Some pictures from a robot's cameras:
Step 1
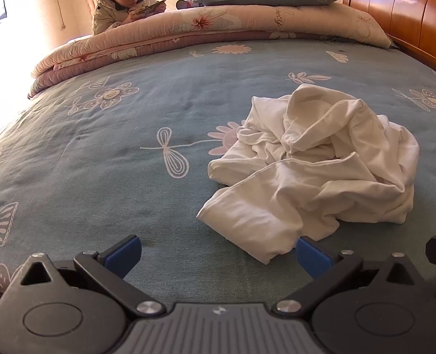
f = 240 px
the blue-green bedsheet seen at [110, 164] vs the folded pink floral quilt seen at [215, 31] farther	folded pink floral quilt
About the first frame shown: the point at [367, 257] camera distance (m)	0.199
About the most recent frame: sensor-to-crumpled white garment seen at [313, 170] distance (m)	0.235
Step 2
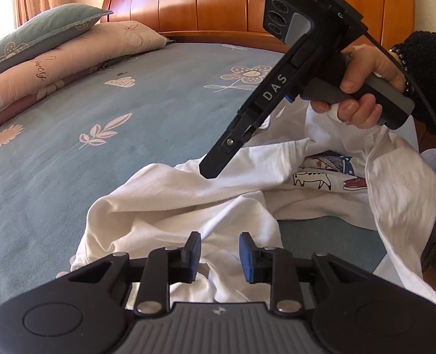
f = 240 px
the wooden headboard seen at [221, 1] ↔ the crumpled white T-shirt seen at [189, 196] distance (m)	0.969
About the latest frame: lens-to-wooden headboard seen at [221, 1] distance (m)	0.794
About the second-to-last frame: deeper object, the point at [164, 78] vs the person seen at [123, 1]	person seen at [123, 1]
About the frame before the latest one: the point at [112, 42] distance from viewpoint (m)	0.872
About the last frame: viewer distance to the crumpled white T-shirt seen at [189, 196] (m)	0.180
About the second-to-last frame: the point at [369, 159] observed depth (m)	0.208
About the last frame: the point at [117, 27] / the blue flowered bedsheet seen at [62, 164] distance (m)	0.799
